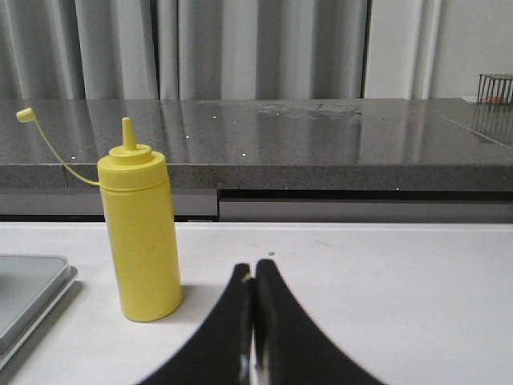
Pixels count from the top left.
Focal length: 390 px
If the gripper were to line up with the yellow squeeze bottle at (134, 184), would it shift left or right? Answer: Confirmed: left.
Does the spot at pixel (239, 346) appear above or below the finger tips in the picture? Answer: The spot at pixel (239, 346) appears below the finger tips in the picture.
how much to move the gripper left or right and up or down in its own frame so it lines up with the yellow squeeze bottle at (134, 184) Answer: Go 4.3 inches left and 2.0 inches down.
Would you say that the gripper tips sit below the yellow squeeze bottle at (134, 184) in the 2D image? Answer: Yes.
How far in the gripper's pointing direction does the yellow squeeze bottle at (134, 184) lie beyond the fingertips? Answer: 8.9 inches more.
